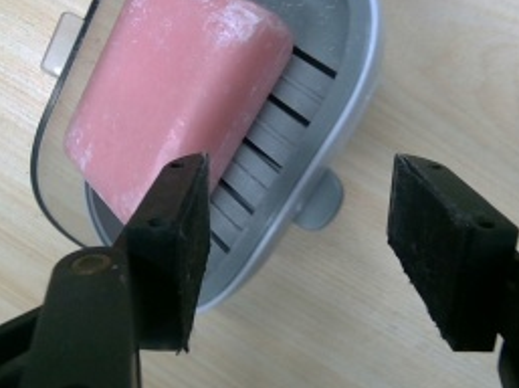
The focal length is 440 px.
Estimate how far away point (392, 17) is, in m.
0.167
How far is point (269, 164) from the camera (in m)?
0.149
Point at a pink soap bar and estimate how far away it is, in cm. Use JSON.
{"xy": [196, 49], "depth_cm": 13.1}
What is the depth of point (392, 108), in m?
0.173
